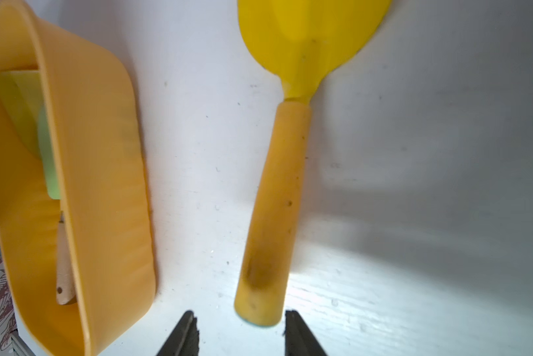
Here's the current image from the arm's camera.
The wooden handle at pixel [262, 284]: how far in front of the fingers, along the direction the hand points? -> 1cm.
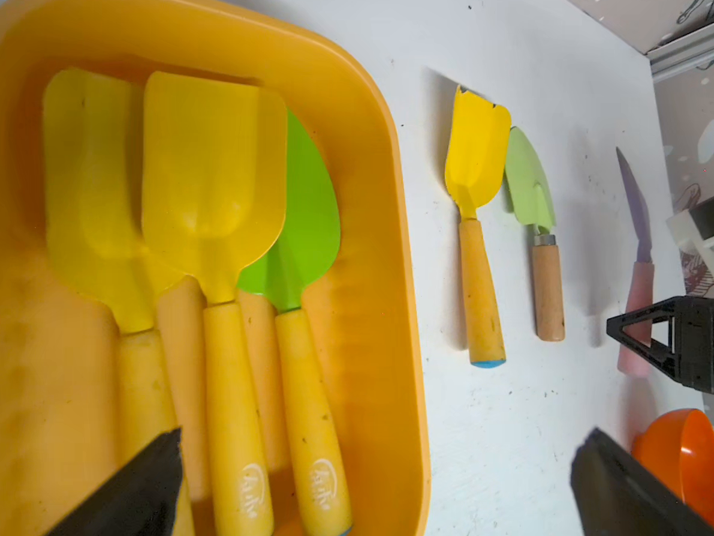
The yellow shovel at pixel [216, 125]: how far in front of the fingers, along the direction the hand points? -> 13cm.
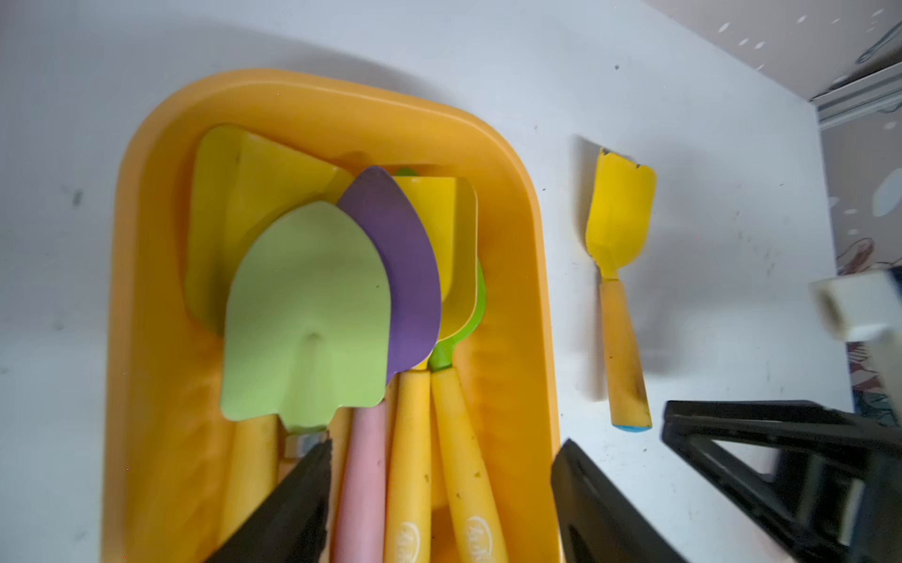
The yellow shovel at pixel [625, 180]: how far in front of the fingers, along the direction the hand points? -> 20cm.
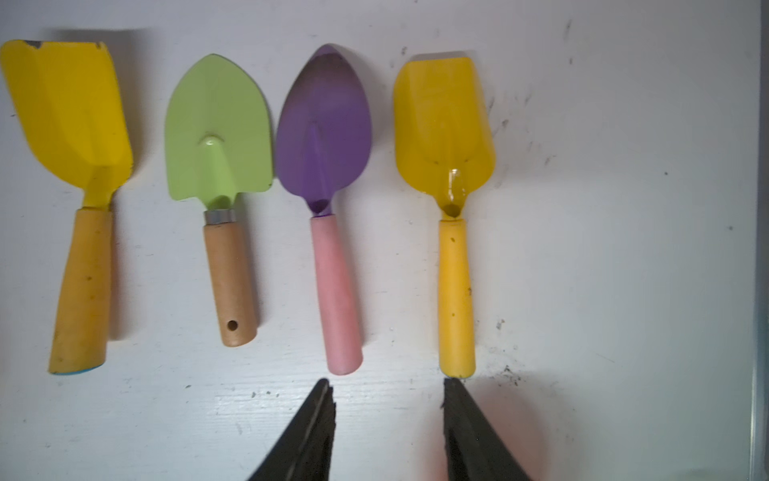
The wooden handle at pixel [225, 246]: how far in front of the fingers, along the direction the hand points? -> 9cm.
